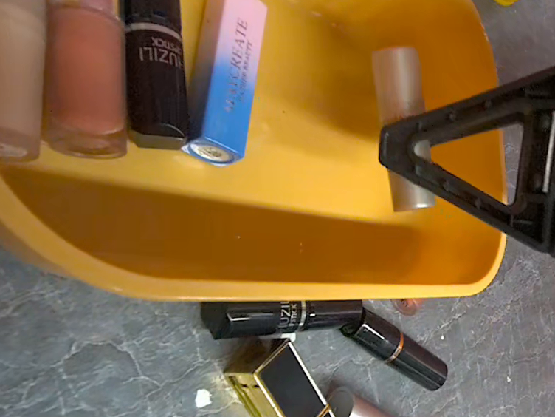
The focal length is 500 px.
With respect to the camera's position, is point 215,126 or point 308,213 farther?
point 308,213

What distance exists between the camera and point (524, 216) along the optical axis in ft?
0.57

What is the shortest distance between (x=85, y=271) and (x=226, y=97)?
10.5 cm

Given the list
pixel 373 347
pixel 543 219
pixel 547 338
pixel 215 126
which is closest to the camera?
pixel 543 219

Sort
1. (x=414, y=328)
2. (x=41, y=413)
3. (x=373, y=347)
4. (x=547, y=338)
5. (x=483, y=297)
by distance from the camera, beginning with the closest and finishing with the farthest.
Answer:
(x=41, y=413)
(x=373, y=347)
(x=414, y=328)
(x=483, y=297)
(x=547, y=338)

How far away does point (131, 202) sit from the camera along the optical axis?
219 millimetres

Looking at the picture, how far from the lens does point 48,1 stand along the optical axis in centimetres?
20.1

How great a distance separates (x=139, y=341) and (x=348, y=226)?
0.12 meters

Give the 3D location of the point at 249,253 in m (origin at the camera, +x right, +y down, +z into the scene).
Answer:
(-0.011, 0.020, 0.242)

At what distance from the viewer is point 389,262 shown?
292 millimetres

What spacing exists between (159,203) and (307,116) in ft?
0.30

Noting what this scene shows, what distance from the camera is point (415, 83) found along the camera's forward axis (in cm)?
21.4

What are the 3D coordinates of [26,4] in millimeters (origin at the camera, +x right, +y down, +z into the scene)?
(-71, -57, 195)

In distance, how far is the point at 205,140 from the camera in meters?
0.22

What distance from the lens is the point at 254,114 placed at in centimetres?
25.9

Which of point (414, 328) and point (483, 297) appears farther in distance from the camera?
point (483, 297)

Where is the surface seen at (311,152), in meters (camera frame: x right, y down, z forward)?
(0.020, -0.027, 0.275)

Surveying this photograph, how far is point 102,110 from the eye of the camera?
201mm

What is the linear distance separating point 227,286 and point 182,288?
0.01 metres

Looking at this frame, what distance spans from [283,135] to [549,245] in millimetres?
144

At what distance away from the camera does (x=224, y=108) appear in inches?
8.86

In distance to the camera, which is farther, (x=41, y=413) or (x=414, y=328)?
(x=414, y=328)
